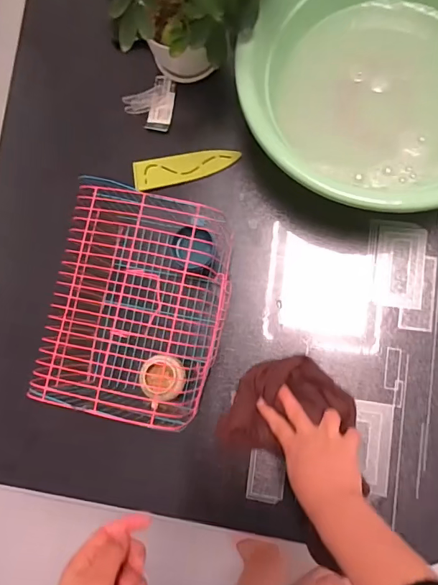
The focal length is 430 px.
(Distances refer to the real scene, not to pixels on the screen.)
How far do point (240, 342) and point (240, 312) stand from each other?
0.041m

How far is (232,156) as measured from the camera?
1.978ft

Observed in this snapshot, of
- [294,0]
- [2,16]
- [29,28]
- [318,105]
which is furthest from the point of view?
[2,16]

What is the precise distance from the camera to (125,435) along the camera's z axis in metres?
0.765

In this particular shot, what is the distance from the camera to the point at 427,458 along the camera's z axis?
20.93 inches

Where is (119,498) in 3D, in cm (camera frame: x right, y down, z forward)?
(-17.3, 35.9, 76.0)

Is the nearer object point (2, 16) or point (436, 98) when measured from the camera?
point (436, 98)

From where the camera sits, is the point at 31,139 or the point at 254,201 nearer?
the point at 254,201

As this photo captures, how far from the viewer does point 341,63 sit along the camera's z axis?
22.40 inches

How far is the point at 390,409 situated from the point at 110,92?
0.640 meters

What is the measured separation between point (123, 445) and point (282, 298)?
410 mm

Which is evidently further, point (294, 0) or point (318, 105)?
point (318, 105)

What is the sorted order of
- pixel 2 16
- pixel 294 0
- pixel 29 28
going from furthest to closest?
pixel 2 16, pixel 29 28, pixel 294 0

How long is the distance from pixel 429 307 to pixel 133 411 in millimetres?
385

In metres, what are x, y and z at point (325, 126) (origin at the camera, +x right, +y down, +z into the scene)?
(0.147, -0.229, 0.594)

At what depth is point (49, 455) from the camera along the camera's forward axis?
0.712 m

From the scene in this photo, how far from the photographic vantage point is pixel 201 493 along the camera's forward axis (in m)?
0.782

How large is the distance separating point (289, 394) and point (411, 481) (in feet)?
0.590

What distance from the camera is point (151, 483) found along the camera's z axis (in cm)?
77.7

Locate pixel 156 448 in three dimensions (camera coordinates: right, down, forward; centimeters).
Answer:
(-11.3, 27.9, 78.1)

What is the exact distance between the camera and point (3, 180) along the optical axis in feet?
2.188

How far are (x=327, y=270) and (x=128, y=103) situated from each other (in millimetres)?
376

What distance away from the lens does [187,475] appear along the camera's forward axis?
78.3 centimetres
